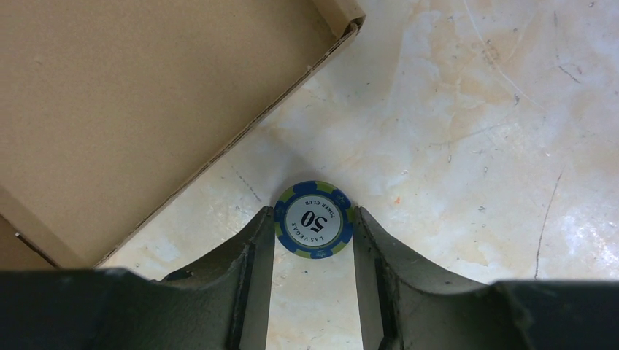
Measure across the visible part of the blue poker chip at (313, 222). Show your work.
Actual size: about 3.7 cm
Endpoints: (313, 181), (313, 258)
Size in the image = 258 - 181 = 77 px
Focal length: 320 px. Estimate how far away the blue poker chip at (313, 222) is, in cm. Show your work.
Depth = focal length * actual size / size in the image = 320 * 3.7 / 77 = 15.4 cm
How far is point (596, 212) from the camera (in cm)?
14.3
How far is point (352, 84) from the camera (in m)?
0.137
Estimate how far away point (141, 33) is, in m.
0.136
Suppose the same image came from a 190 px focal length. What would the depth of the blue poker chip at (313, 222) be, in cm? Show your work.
Depth = focal length * actual size / size in the image = 190 * 3.7 / 77 = 9.1 cm
